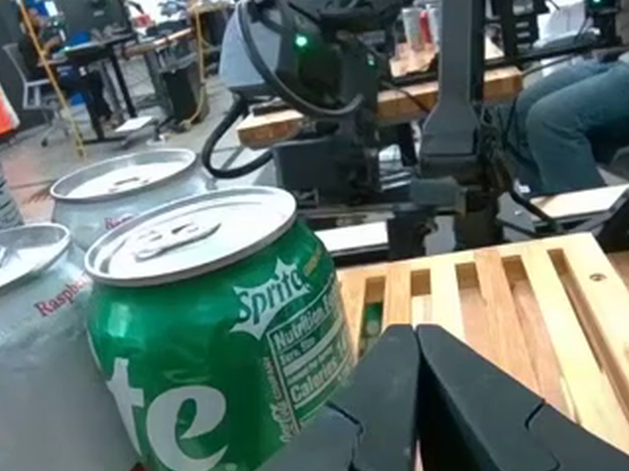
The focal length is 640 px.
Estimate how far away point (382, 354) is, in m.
0.092
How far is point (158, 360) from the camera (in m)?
0.144
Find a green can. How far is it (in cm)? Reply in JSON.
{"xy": [219, 326], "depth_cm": 14.3}
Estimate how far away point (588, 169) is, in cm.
172.0
